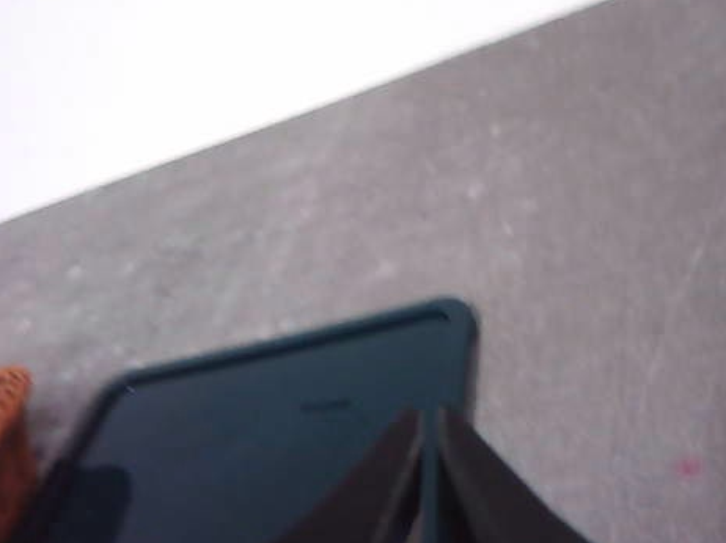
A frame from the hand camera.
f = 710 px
### Need the camera-distance difference: pixel [200, 319] minus pixel [621, 421]. [centimeters] Format: JSON
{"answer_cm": 22}

### Need the camera-distance difference: pixel [580, 229] minus pixel [354, 531]. [centimeters] Format: JSON
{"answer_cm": 33}

### Need the camera-distance difference: pixel [294, 262] minus pixel [492, 493]. [centimeters] Format: JSON
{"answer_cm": 44}

### Find the depth of pixel [522, 313]. [centimeters] Format: JSON
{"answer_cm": 38}

### what's the real distance pixel [492, 493] to pixel [200, 319]
[centimeters] Format: JSON
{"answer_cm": 45}

